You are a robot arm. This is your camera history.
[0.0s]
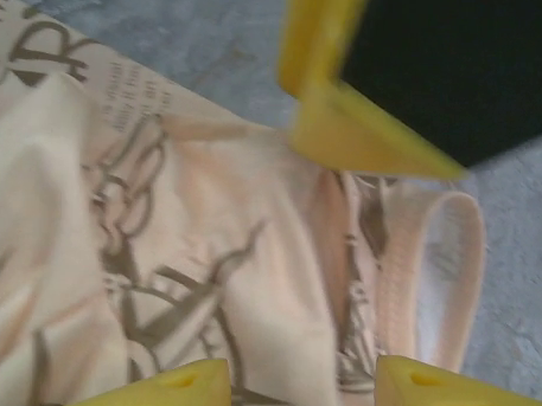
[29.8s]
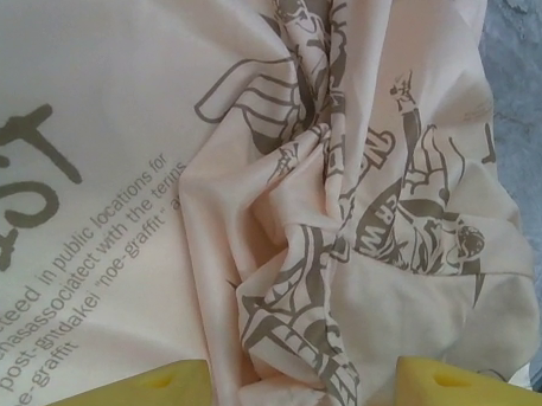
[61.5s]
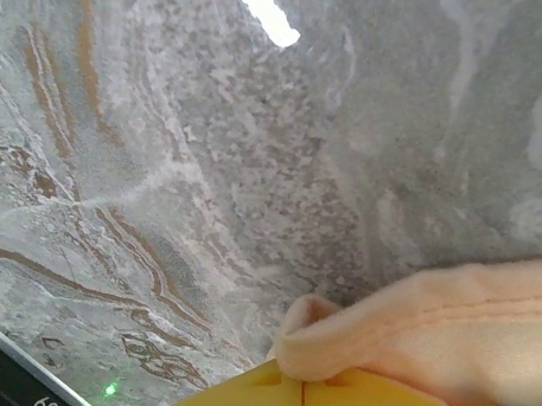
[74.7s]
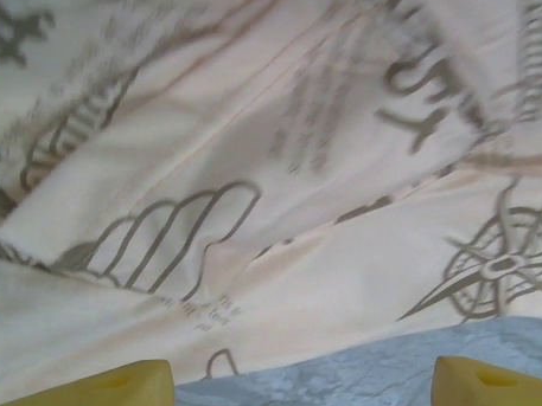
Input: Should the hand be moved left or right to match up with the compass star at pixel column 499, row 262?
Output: Right.
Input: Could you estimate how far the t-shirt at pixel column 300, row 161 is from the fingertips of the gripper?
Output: 3.6 inches.
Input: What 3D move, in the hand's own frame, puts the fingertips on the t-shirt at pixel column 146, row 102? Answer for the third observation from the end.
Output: Left: 2.0 inches, up: 1.5 inches, forward: 3.2 inches.
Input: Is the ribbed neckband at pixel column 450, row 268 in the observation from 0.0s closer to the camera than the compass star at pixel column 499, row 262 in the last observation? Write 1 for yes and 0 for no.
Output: 1
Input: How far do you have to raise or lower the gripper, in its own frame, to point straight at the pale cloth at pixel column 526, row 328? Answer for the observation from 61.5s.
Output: Up: 1.0 inches.
